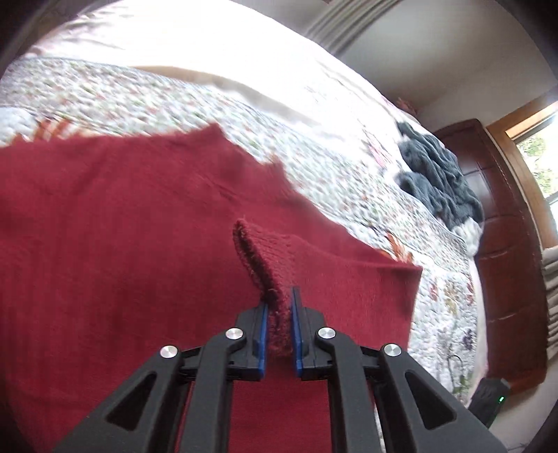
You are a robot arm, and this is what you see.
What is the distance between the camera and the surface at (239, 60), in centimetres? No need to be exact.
Looks like 38 cm.
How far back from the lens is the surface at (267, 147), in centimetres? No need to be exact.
32 cm or so.
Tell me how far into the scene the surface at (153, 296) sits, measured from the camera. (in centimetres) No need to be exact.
That's 15 cm.
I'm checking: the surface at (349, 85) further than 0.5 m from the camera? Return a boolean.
True
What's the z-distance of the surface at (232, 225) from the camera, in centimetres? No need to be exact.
Estimated at 22 cm.
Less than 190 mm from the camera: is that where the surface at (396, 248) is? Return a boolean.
False
